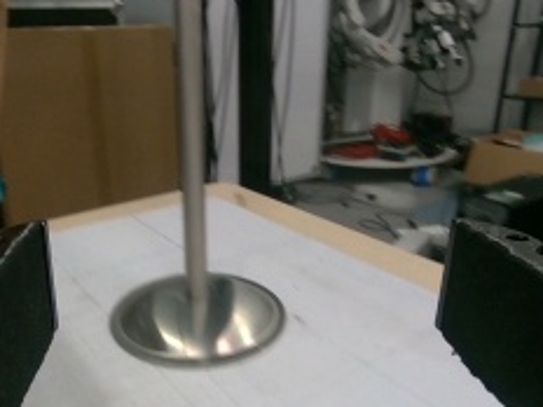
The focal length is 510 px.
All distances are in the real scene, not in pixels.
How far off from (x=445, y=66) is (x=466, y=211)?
5.723 feet

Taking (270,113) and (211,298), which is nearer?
(211,298)

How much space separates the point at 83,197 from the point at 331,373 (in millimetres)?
1775

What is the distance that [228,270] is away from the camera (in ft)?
1.70

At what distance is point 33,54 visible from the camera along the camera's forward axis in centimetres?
170.5

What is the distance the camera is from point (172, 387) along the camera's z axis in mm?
341

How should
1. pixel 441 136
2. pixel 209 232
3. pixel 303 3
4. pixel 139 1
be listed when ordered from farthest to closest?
pixel 441 136, pixel 303 3, pixel 139 1, pixel 209 232

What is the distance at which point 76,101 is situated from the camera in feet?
6.04

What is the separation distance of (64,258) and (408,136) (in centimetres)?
287.8

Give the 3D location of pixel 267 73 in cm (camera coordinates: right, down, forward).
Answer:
(-1.7, -38.0, 152.5)

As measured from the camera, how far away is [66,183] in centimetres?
189.0

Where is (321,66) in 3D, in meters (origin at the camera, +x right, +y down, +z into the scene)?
(0.250, -0.716, 2.773)

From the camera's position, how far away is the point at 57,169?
184.9 centimetres

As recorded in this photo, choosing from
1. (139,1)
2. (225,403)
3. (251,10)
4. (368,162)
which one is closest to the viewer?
(225,403)

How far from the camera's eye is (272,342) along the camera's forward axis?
1.305 feet

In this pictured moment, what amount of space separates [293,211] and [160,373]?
42.4 cm

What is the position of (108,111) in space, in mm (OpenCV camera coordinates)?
(-638, -363, 1938)

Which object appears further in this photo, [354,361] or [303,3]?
[303,3]

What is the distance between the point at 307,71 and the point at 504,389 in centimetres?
272.7

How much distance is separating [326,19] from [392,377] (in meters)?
2.58

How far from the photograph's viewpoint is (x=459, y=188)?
308.1cm

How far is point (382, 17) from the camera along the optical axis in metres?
3.19

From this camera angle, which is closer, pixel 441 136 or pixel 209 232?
pixel 209 232
